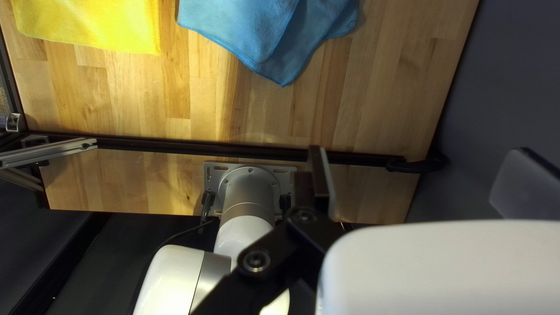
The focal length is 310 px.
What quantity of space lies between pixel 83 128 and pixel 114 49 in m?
0.162

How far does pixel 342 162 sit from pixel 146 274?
15.79 inches

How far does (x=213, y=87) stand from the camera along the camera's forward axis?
548 millimetres

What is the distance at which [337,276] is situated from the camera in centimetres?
6.8

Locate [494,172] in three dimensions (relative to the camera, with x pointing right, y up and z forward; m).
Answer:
(0.322, -0.017, 0.463)

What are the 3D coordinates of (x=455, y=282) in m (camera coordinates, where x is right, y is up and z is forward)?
(0.036, -0.025, 0.063)

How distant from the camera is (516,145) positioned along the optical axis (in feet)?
1.400

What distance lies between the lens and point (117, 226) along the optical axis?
40.07 inches

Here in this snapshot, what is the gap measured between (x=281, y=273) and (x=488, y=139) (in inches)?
19.92

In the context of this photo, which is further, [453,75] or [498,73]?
[453,75]

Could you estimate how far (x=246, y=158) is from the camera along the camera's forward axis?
1.967 ft

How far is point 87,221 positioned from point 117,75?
0.617 m

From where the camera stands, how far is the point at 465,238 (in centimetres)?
7.3

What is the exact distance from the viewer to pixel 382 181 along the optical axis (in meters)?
0.654

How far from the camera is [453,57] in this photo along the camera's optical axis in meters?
0.551

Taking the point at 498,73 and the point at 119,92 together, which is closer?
the point at 498,73
